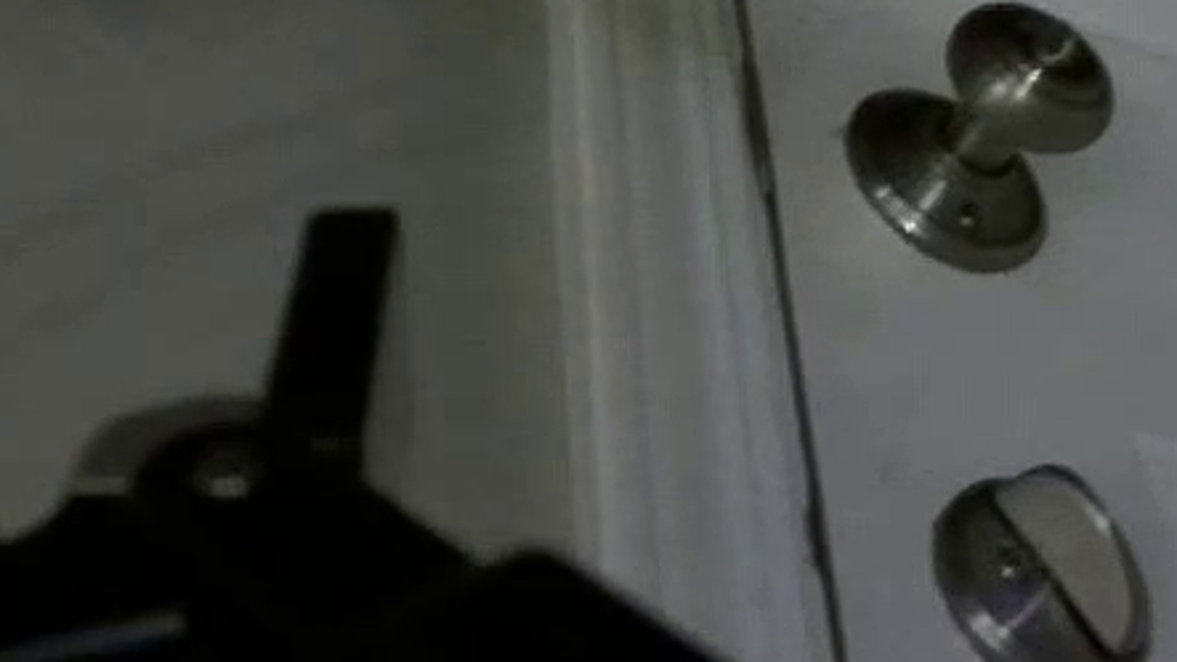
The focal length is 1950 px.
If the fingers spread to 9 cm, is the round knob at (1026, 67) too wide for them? Nope
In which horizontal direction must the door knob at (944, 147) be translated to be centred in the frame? Left
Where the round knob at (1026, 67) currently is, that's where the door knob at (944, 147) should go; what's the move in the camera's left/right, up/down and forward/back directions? Right 1.9 cm; up 2.4 cm; back 2.8 cm
